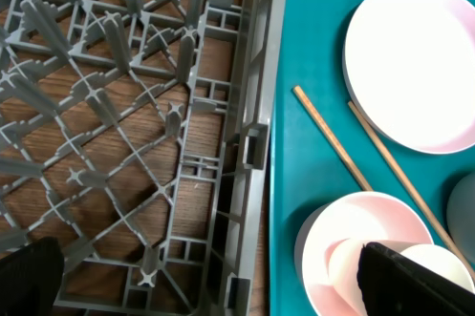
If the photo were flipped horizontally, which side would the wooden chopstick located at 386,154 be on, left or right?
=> Left.
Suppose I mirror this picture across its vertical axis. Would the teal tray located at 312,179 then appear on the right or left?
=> Left.
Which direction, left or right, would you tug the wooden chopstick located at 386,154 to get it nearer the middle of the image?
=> Left.
